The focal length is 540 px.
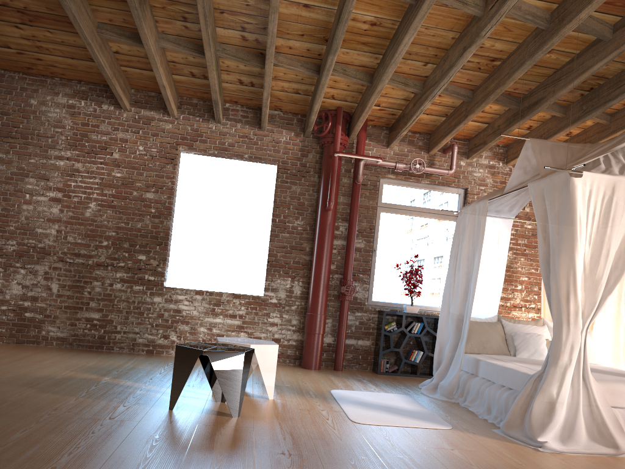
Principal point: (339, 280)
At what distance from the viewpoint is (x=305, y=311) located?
726cm

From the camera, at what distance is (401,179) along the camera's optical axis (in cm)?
753

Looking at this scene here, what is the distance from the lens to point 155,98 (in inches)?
275

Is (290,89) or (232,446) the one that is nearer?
(232,446)

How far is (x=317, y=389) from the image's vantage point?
18.1 feet

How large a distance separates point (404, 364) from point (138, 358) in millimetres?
3468

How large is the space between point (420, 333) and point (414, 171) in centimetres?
217

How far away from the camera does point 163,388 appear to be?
483 cm

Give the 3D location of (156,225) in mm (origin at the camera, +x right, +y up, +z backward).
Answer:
(-2366, 717, -6961)

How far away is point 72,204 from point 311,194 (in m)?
3.04

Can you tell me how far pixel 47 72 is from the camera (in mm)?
6652

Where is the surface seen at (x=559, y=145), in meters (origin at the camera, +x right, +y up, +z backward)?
(2.07, 1.28, -5.07)

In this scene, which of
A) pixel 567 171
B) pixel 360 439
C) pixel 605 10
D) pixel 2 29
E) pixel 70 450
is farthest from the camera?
pixel 2 29

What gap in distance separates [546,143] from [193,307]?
462 centimetres

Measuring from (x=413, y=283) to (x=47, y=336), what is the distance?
4.76 meters

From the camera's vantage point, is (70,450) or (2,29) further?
(2,29)

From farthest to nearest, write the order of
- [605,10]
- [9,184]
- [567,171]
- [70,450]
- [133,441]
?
[9,184] > [605,10] > [567,171] > [133,441] > [70,450]

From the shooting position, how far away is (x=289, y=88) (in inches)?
256

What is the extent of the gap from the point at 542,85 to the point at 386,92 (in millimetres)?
1743

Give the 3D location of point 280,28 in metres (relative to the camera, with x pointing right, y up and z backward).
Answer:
(-0.58, 2.43, -5.18)

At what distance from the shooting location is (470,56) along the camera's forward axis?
487 cm

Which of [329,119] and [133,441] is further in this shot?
[329,119]

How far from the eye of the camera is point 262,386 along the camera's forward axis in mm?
5411
